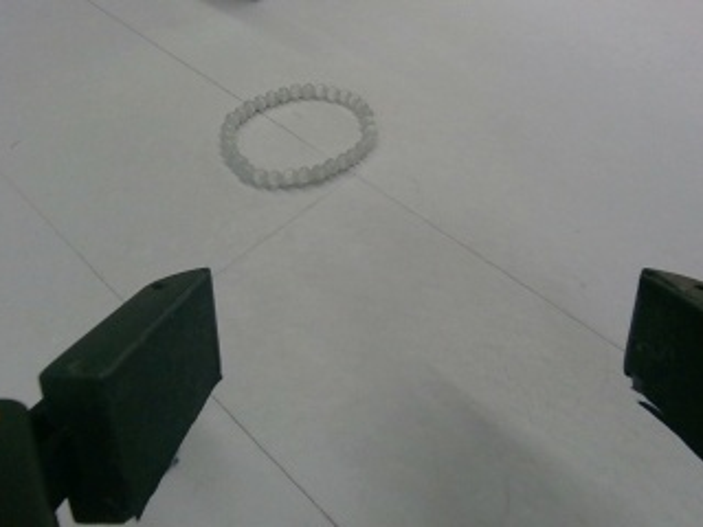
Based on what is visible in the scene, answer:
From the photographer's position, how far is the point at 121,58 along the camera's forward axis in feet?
0.764

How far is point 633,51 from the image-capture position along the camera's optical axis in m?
0.248

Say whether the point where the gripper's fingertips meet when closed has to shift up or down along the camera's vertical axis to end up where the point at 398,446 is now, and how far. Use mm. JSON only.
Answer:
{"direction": "down", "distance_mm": 42}

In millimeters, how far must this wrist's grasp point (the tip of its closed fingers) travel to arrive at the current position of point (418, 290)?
45

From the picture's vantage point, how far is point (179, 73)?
0.226 m

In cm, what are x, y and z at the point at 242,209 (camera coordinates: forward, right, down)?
(17.6, -3.9, -2.0)

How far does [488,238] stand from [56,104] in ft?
0.624

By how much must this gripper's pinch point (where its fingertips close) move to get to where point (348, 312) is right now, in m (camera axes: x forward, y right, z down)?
(0.039, -0.016, 0.009)

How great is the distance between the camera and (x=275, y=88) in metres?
0.221

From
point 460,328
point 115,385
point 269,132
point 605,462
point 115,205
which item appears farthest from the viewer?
point 269,132

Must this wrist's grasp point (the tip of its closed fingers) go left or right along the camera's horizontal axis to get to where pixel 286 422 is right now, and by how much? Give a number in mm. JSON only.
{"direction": "left", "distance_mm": 32}

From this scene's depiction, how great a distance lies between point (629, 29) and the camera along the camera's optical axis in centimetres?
26.2

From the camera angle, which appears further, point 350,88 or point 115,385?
point 350,88

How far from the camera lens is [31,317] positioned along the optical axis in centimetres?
14.9

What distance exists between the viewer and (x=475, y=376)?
13.8 centimetres

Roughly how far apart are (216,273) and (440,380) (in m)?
0.079

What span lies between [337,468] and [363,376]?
1.03 inches

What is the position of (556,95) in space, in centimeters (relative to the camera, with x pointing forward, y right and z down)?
(22.3, 9.8, -8.0)

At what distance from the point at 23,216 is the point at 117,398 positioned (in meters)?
0.143

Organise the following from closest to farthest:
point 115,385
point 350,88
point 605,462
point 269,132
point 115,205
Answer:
point 115,385 → point 605,462 → point 115,205 → point 269,132 → point 350,88

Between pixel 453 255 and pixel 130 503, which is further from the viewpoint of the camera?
pixel 453 255

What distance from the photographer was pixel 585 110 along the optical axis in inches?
8.51

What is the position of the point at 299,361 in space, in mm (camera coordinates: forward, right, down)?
(141, -15, 29)

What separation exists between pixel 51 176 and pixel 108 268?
0.176 feet

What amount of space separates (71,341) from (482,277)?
12.9 centimetres

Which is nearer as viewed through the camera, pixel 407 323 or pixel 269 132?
pixel 407 323

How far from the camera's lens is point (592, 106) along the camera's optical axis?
21.9 centimetres
